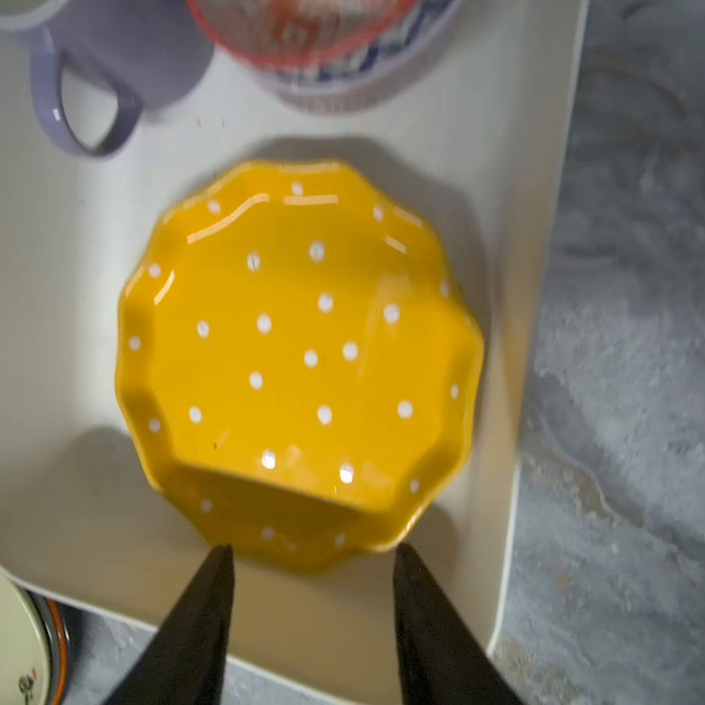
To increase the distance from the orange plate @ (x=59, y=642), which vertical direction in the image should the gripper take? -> up
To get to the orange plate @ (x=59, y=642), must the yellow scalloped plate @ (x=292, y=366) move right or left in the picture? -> left
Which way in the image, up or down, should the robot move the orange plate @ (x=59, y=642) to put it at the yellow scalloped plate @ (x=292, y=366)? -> up
